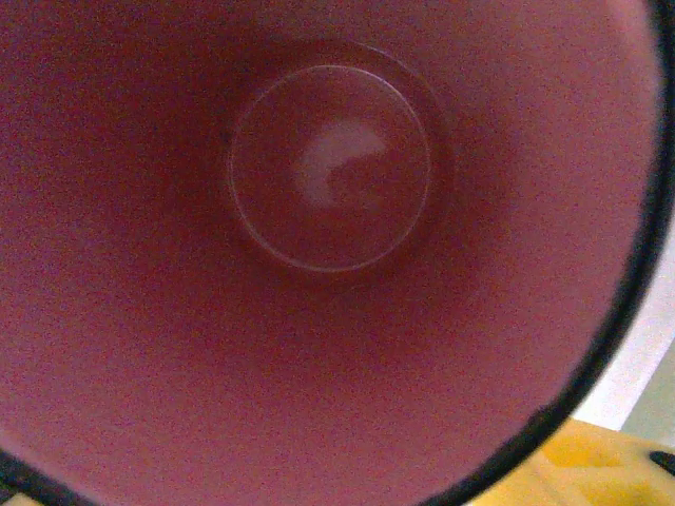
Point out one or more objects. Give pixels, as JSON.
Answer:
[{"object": "cup", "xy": [327, 180]}]

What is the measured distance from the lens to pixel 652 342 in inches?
5.83

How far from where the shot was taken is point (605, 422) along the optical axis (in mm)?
154

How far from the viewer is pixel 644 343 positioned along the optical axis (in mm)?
149
